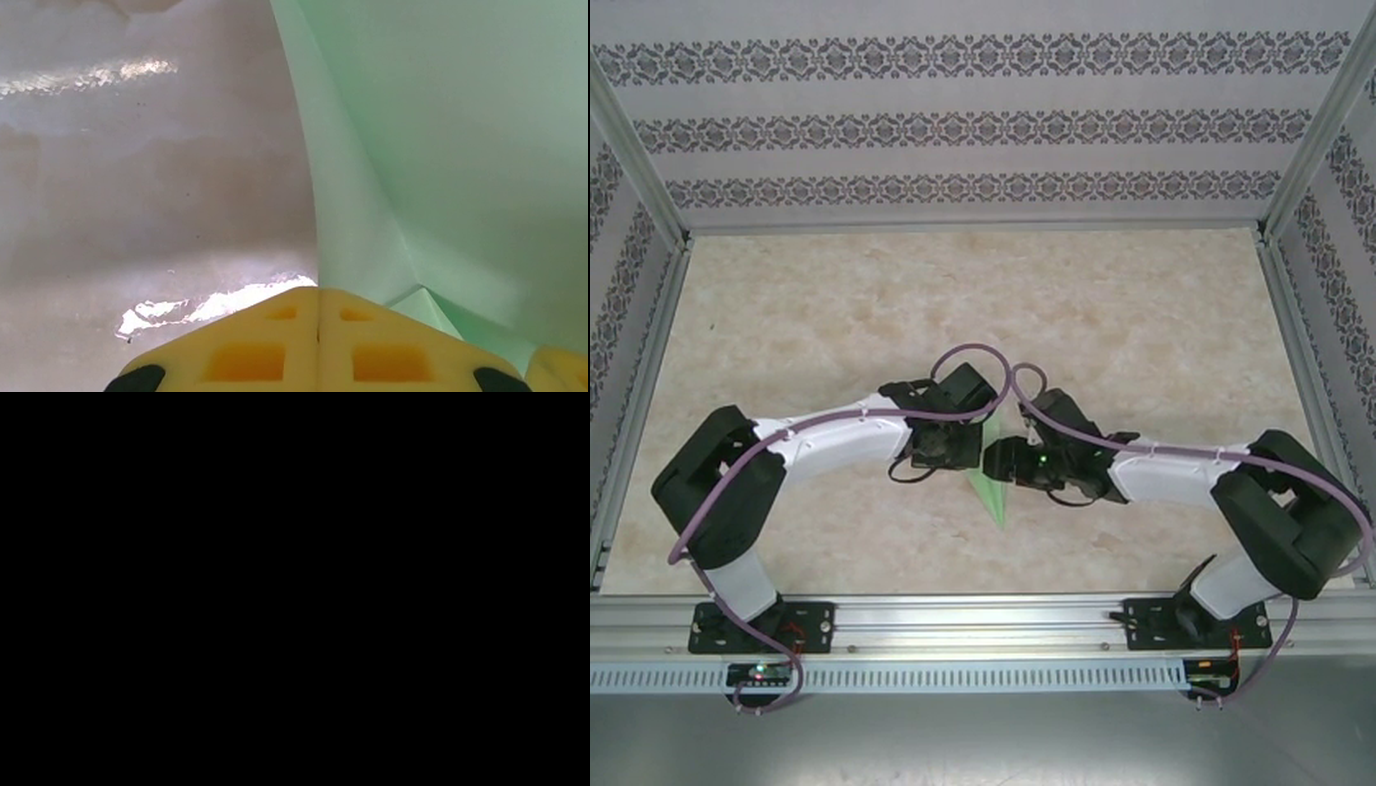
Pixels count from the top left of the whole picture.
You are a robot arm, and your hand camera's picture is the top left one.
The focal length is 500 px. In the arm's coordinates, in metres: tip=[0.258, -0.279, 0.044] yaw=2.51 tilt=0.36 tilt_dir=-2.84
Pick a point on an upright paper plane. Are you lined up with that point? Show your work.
Upright paper plane: pixel (490, 76)
Spot straight below the gripper: (291, 247)
Offset right in the image ≈ 0.036 m
Offset up in the image ≈ 0.044 m
Image right, in the arm's axes = (cos(yaw), sin(yaw)) = (cos(2.51), sin(2.51)) = (-0.807, 0.590)
Image up, in the arm's axes = (-sin(yaw), cos(yaw)) = (-0.590, -0.807)
Move = offset right * image right + offset up * image up = 0.036 * (-0.807, 0.590) + 0.044 * (-0.590, -0.807) = (-0.055, -0.014) m
New position = tip + move = (0.258, -0.279) + (-0.055, -0.014) = (0.203, -0.293) m
Distance to move = sqrt((-0.055)^2 + (-0.014)^2) = 0.057 m
Lined up (within 0.02 m)? 0.057 >= 0.02, so no
